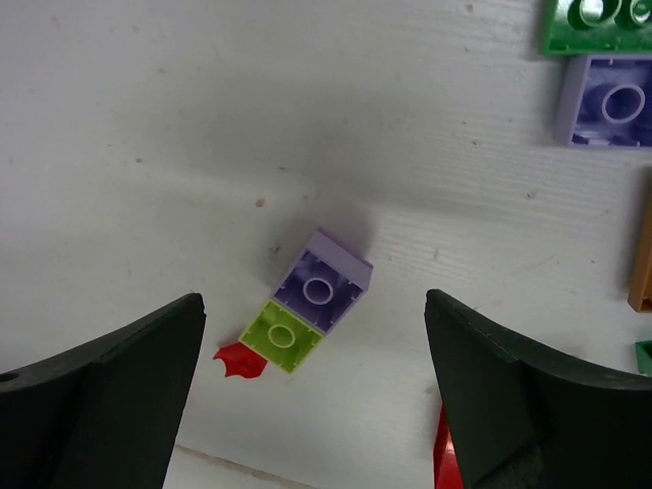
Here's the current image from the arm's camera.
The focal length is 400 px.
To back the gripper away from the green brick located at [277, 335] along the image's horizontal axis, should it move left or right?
Right
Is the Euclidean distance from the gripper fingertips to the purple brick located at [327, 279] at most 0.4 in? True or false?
False
